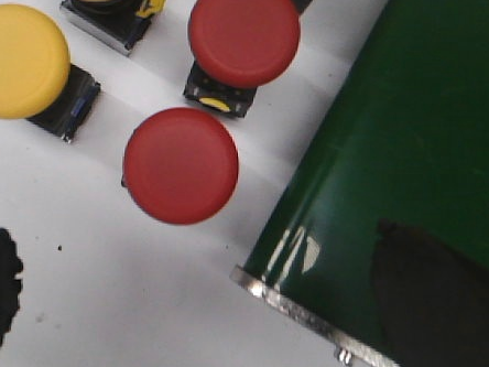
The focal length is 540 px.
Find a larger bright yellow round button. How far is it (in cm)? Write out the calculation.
Location: (11, 63)
Opposite edges: (11, 4), (11, 118)
Span in pixels = 118 − 4 = 114 px
True span ≈ 3.8 cm
Distance from the camera = focal length × true span / span in pixels = 540 × 3.8 / 114 = 18.0 cm
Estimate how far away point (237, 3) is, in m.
0.182
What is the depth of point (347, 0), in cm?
26.2
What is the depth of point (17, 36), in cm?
17.8
